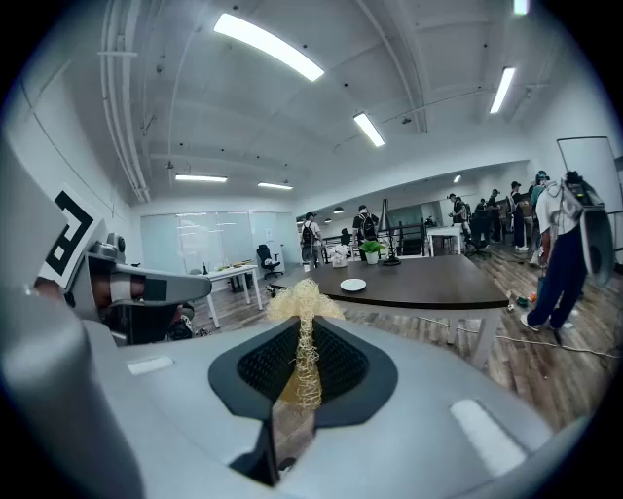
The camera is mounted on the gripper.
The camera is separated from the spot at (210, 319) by 6 feet.
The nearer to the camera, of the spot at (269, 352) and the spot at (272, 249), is the spot at (269, 352).
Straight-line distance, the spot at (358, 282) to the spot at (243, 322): 6 feet.
